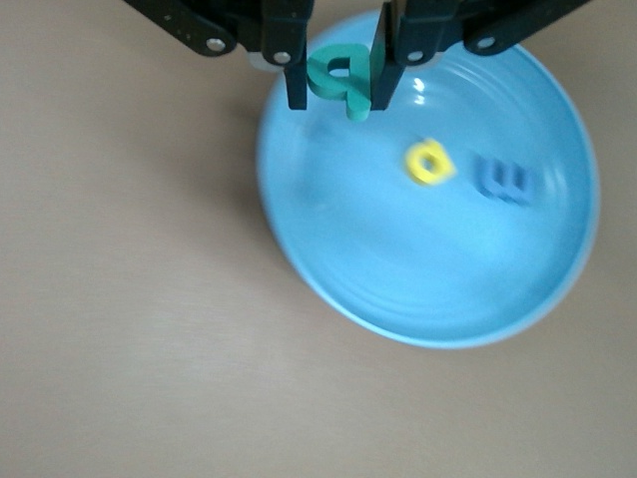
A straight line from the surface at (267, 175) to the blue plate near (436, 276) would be 11.4 centimetres long.
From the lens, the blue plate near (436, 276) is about 22.7 centimetres away.
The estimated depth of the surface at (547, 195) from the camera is 24.0 centimetres.
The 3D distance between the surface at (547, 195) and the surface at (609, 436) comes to 15.1 centimetres.
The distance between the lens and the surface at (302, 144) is 22.5 centimetres.
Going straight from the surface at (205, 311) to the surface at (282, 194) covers 7.7 centimetres.
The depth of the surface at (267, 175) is 20.6 centimetres.
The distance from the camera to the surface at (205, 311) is 21.3 centimetres.
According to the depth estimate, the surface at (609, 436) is 23.6 centimetres from the camera.
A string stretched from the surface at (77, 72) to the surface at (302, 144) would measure 13.7 centimetres.
